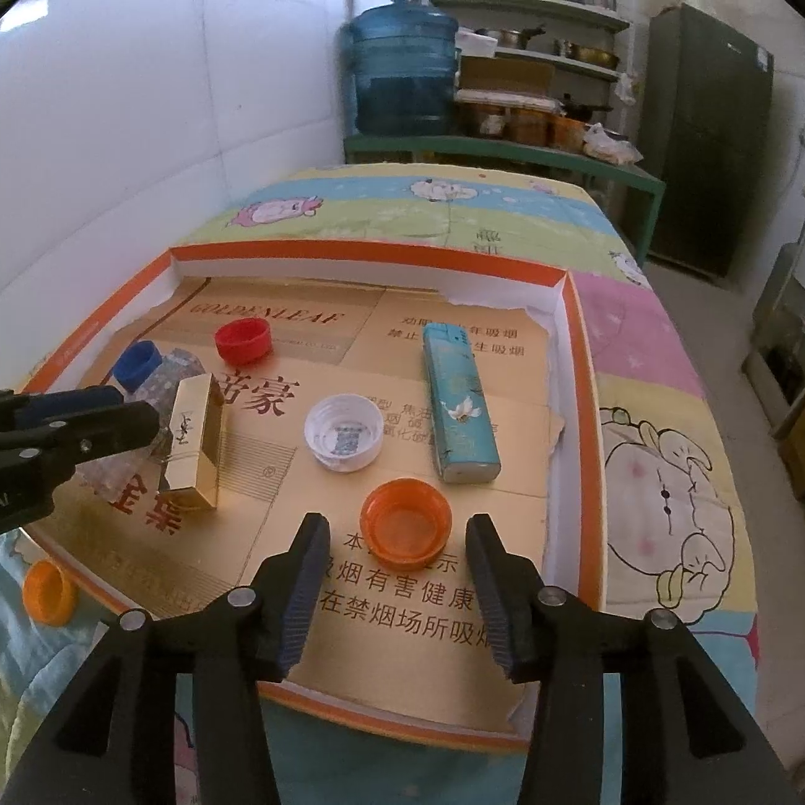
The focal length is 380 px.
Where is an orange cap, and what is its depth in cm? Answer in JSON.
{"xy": [407, 524], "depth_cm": 12.9}
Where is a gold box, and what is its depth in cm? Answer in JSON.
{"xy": [194, 440], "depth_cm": 13.4}
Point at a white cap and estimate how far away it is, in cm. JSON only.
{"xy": [343, 432], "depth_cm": 14.8}
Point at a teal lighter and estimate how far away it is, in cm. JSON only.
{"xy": [456, 403], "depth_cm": 15.2}
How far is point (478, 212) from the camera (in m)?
0.350
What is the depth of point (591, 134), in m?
0.653
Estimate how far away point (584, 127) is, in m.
0.664
